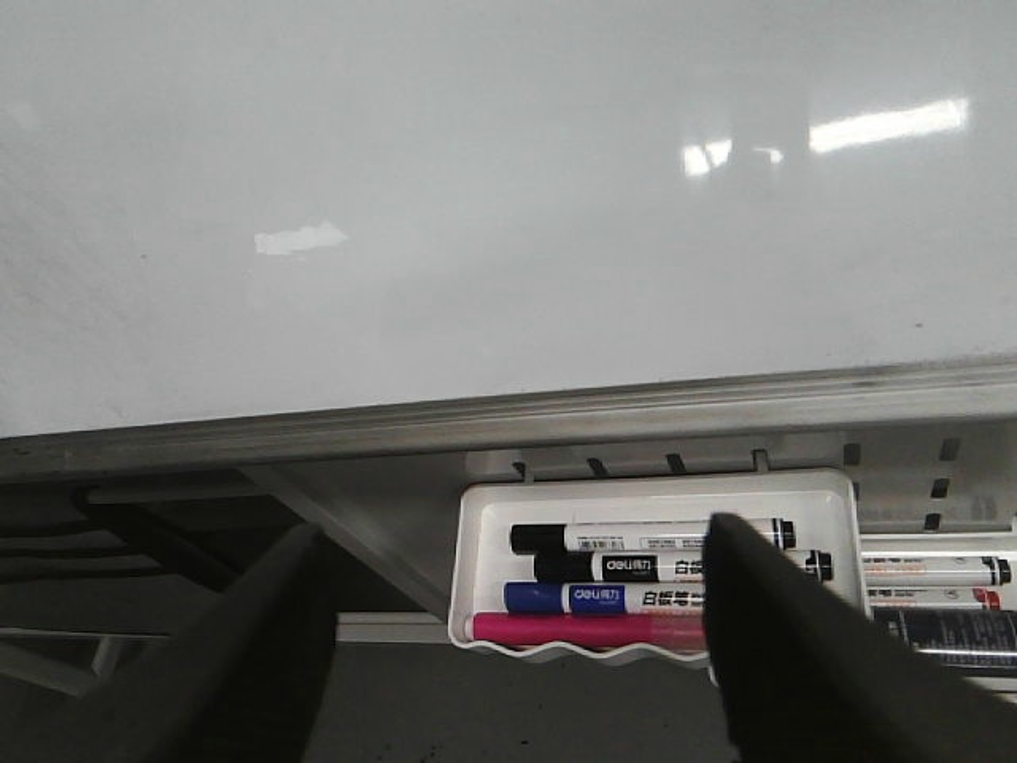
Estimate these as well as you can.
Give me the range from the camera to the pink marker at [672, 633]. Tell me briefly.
0.378 m from the camera.
